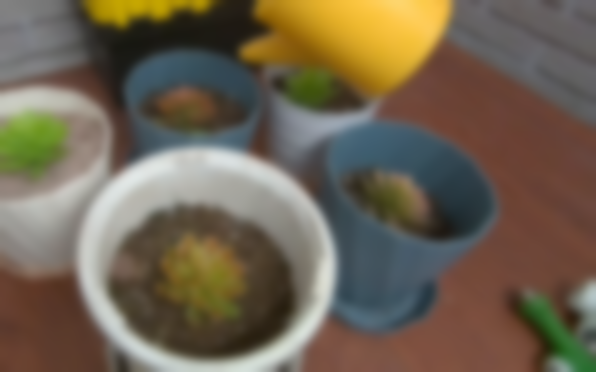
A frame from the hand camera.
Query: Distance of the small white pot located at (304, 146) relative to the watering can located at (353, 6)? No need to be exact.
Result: 7 inches
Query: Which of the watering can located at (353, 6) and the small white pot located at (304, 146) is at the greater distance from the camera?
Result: The small white pot
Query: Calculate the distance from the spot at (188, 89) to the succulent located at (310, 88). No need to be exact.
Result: 5 inches
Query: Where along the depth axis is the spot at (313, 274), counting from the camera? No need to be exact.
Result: 11 inches
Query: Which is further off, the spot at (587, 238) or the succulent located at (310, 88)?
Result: The spot at (587, 238)
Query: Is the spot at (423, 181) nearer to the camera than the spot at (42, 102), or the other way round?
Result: The spot at (42, 102)
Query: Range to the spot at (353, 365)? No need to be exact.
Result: 15 inches
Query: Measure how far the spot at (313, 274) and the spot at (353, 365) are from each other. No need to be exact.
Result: 6 inches
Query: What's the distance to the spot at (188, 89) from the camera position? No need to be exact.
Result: 16 inches
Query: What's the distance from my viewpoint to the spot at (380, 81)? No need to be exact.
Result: 13 inches
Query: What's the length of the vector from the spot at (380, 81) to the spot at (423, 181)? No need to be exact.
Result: 6 inches
